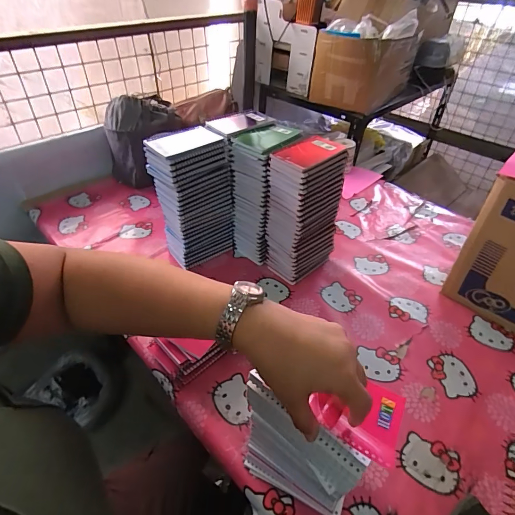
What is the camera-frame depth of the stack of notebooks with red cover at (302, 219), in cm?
73.6
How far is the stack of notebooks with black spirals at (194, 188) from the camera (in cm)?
75.9
